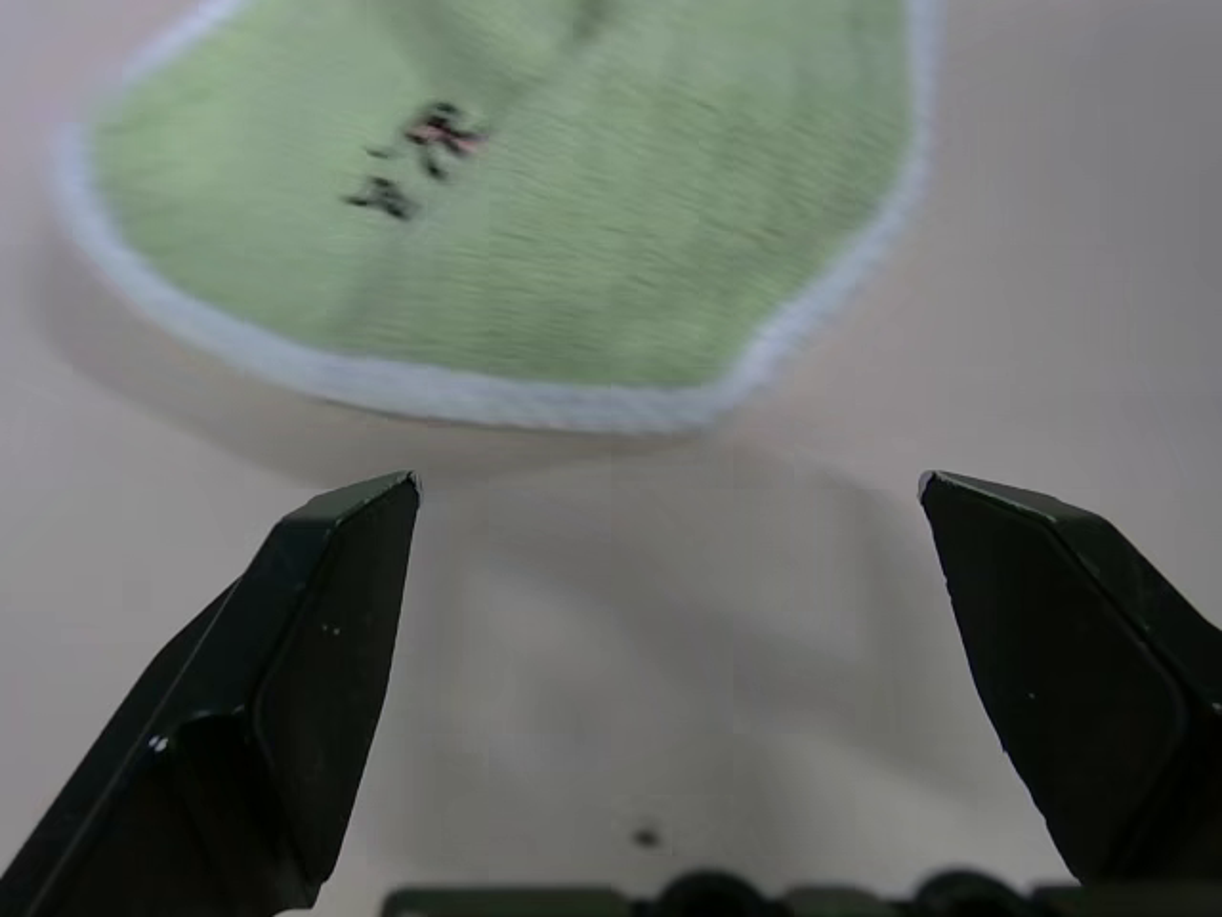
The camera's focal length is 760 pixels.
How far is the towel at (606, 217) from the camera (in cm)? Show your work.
Actual size: about 18.7 cm
Edges: (63, 217), (902, 217)
Size in the image = 902 - 63 = 839 px
Distance from the camera = focal length * actual size / size in the image = 760 * 18.7 / 839 = 16.9 cm
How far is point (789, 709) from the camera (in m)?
0.11
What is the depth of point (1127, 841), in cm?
6.5
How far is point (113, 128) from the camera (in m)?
0.20
